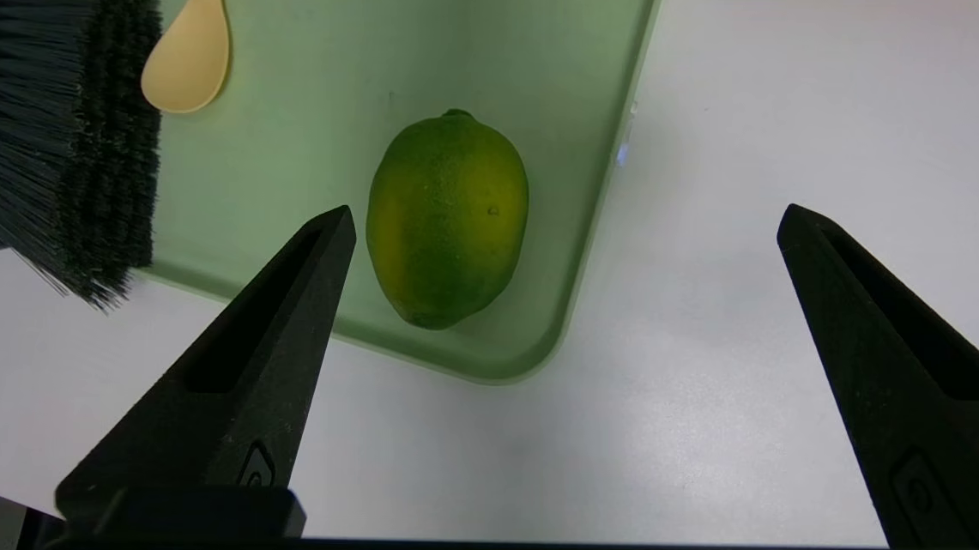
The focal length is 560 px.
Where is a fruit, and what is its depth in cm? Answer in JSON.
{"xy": [447, 217], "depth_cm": 19.4}
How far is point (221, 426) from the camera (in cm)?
6.6
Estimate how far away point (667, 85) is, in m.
0.247
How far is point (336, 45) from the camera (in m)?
0.261
